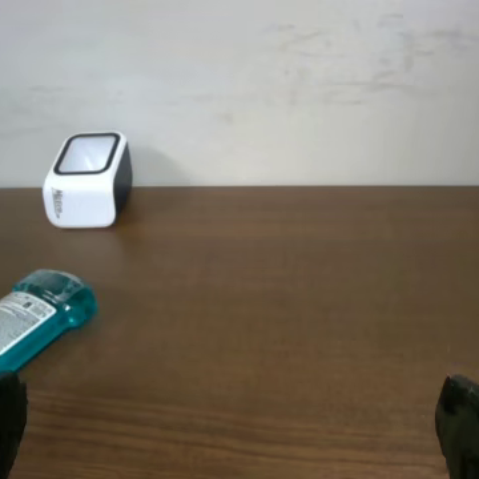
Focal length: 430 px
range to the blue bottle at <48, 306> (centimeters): 35.3
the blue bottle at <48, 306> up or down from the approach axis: down
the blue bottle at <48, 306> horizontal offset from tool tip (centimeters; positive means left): 14.9
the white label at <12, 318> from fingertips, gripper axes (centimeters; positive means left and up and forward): 17.1, -12.7, 20.8
